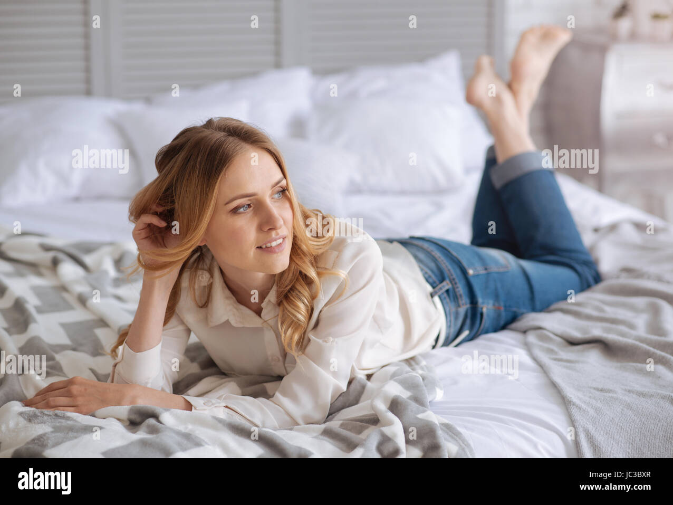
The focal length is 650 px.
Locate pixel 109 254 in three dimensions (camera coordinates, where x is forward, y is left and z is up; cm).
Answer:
(177, 62, 0)

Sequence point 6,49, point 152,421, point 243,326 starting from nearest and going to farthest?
point 152,421 → point 243,326 → point 6,49

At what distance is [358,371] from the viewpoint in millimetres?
1152

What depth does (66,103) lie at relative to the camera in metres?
2.40

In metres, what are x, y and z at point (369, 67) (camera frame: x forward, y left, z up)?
(2.79, -0.14, 0.79)

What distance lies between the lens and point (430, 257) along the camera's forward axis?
4.49 ft

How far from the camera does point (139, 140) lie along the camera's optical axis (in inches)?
88.5

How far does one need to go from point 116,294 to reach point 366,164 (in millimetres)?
1070

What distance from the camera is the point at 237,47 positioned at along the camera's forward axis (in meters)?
2.80

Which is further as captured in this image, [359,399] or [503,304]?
[503,304]

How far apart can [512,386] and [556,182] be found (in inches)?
26.8

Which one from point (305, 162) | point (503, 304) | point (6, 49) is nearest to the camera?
point (503, 304)

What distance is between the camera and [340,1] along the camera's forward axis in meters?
2.84

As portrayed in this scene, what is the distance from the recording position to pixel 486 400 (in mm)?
1098

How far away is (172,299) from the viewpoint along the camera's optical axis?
115cm

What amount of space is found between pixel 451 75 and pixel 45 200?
5.56 ft

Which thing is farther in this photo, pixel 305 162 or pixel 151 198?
pixel 305 162

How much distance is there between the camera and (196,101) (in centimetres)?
255

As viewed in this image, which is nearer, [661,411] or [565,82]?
[661,411]

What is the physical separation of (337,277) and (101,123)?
1.60m

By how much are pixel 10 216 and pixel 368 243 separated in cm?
149

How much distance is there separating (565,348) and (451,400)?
31cm

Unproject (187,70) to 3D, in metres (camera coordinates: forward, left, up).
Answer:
(2.78, 0.63, 0.77)
